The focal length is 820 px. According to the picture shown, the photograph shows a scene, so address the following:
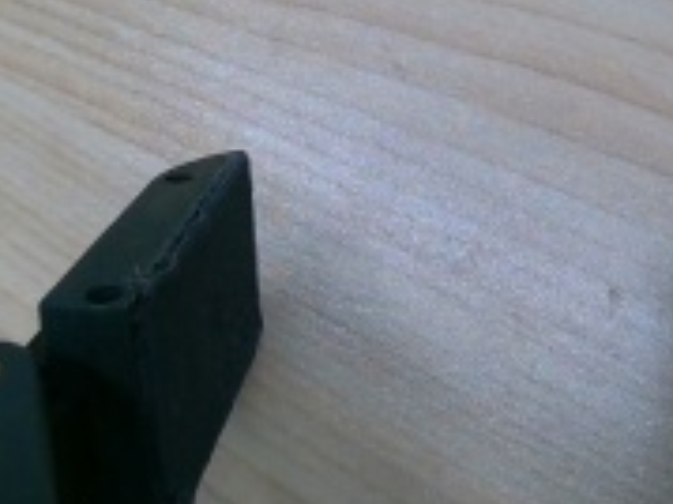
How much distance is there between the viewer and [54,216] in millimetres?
118

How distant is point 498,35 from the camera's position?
0.124 m

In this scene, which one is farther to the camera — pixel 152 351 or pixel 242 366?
pixel 242 366

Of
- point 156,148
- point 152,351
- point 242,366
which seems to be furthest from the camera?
point 156,148

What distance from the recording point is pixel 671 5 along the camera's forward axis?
0.124 meters

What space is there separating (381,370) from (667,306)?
38 millimetres

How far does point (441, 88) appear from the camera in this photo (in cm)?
12.1

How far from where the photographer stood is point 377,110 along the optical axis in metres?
0.120

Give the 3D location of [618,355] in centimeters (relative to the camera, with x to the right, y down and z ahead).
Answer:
(3.6, 1.3, 10.2)

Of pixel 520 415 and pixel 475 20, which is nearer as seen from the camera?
pixel 520 415

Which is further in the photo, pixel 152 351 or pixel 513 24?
pixel 513 24

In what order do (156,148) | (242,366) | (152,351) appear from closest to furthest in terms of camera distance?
1. (152,351)
2. (242,366)
3. (156,148)

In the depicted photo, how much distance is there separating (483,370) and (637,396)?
0.019 metres

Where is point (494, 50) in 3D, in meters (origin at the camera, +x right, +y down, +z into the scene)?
(0.025, -0.031, 0.123)

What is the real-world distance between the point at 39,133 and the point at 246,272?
0.051 meters

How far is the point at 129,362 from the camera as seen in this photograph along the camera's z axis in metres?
0.067

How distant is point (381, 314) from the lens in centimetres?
10.7

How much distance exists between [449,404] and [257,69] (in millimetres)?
58

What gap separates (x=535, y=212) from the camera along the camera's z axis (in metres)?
0.111

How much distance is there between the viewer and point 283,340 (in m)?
0.107

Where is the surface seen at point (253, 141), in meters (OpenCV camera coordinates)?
(-0.012, -0.016, 0.120)

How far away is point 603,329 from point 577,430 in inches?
0.54

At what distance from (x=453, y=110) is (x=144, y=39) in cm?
5.0
